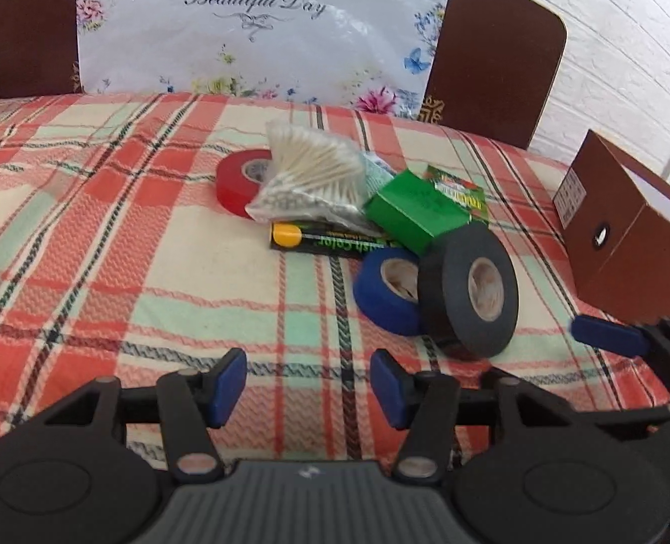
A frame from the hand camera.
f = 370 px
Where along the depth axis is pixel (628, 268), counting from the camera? 9.2 in
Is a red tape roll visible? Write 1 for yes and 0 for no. 1
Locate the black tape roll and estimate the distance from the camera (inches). (468, 293), 7.4 in
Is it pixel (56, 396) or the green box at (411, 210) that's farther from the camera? the green box at (411, 210)
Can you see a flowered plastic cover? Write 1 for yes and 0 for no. 1
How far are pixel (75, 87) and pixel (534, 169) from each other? 25.1 in
